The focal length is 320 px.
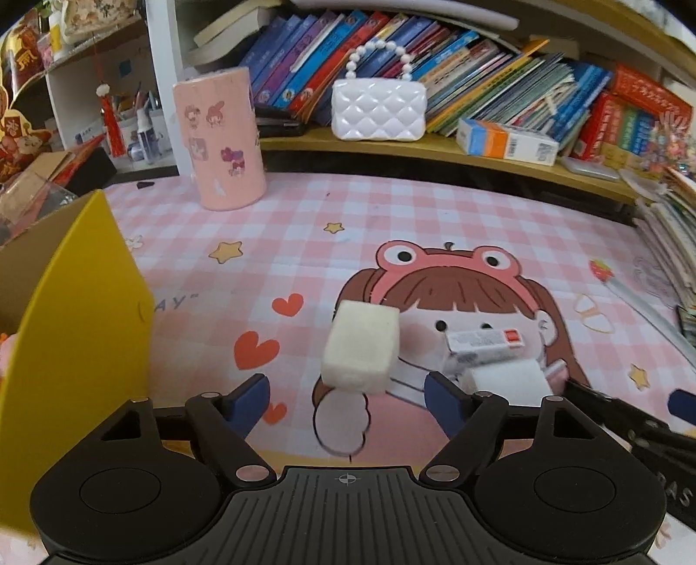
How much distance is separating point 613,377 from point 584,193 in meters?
0.33

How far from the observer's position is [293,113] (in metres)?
0.42

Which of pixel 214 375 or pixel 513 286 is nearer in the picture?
pixel 214 375

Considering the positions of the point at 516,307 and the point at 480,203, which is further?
the point at 480,203

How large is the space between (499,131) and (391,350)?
1.143 feet

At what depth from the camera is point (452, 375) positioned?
0.20m

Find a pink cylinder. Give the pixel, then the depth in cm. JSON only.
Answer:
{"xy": [224, 139], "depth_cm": 29.6}

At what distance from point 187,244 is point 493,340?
304 mm

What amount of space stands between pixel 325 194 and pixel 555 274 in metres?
0.27

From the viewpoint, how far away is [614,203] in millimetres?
382

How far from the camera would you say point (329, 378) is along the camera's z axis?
0.20m

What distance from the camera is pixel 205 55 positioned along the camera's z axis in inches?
13.33

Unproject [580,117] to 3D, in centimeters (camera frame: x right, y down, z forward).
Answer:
(36.2, -28.6, 35.1)

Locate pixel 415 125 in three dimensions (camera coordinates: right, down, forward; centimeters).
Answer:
(8.8, -23.1, 38.0)

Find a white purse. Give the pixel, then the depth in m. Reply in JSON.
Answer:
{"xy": [379, 110], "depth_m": 0.366}

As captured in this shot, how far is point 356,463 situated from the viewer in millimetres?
169

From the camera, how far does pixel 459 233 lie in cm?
32.1

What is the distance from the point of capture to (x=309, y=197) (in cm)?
37.2

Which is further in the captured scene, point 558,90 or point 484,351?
point 558,90
